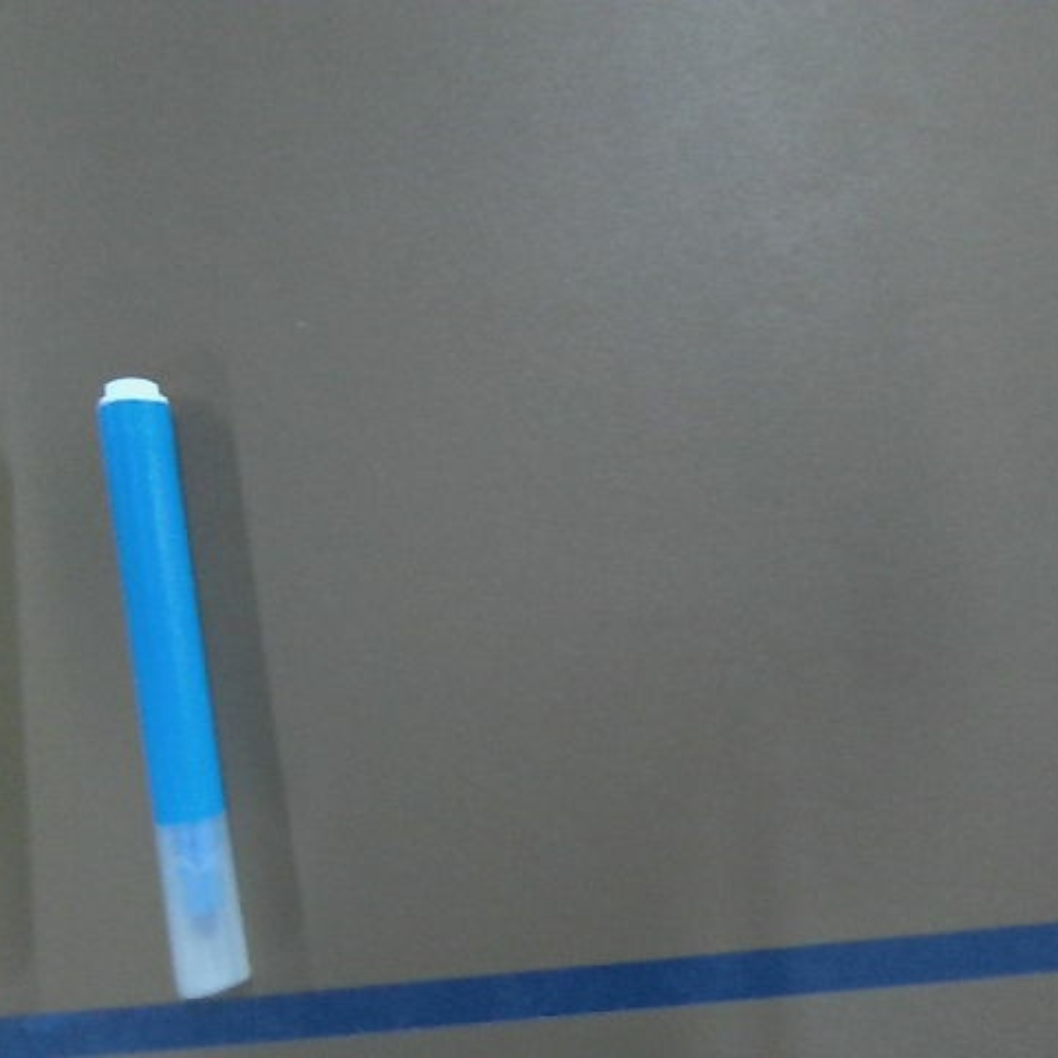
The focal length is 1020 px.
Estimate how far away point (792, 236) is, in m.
0.216
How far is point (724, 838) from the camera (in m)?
0.204
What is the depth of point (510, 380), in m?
0.218
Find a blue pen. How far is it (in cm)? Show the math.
Location: (135, 413)
Endpoints: (129, 380), (214, 991)
Span in pixels = sqrt((214 - 129)^2 + (991 - 380)^2) = 617 px
Actual span: about 12.7 cm
Distance = focal length * actual span / span in pixels = 1020 * 12.7 / 617 = 21.0 cm
